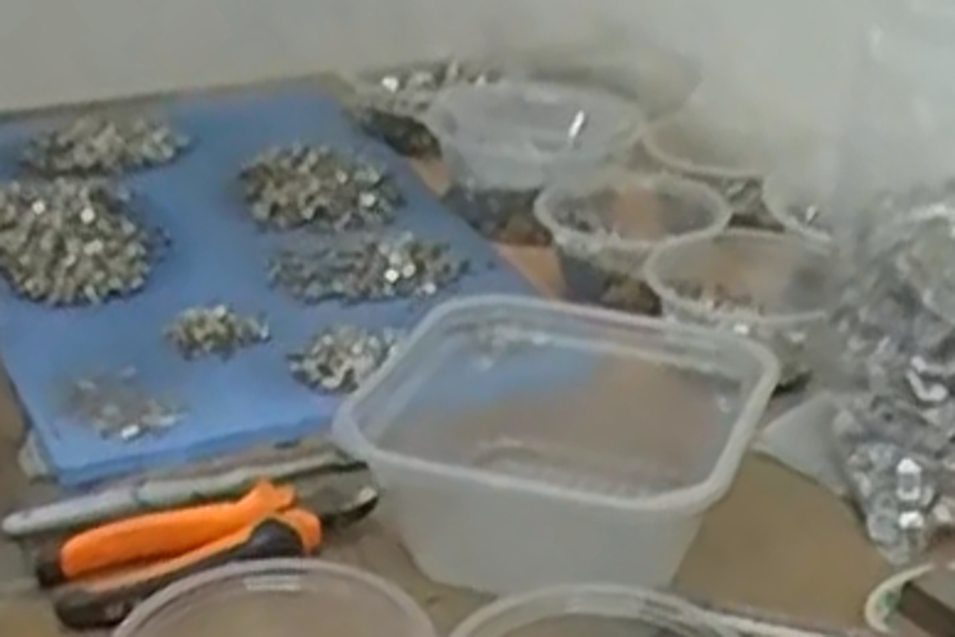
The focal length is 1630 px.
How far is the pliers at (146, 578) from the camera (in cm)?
72.3
